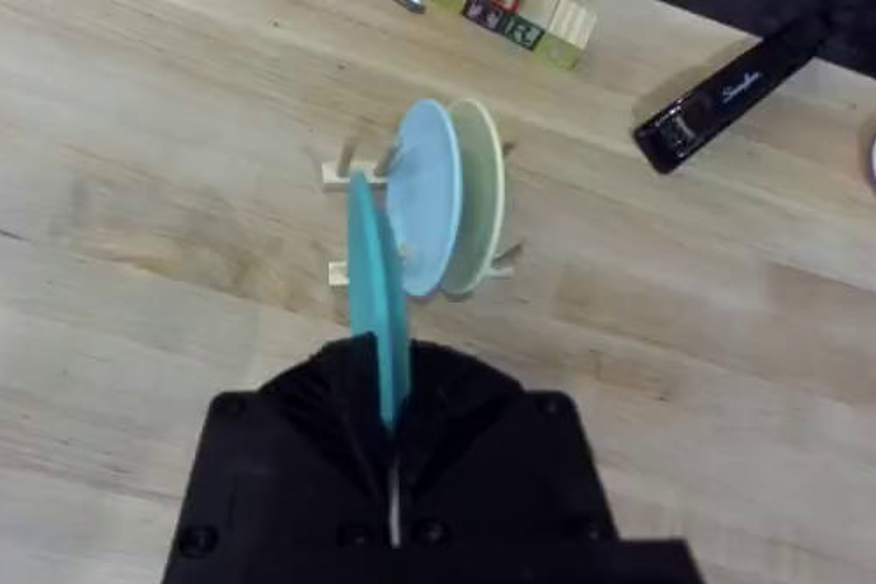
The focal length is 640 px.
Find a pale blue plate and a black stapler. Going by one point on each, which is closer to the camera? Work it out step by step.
Pale blue plate: at (423, 176), depth ≈ 37.5 cm
Black stapler: at (722, 95), depth ≈ 42.9 cm
Compare the depths: 37.5 < 42.9
Answer: pale blue plate
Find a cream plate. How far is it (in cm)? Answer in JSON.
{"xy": [482, 167], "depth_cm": 35.1}
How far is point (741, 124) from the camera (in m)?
0.502
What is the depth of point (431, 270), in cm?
35.8
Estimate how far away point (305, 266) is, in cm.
43.0
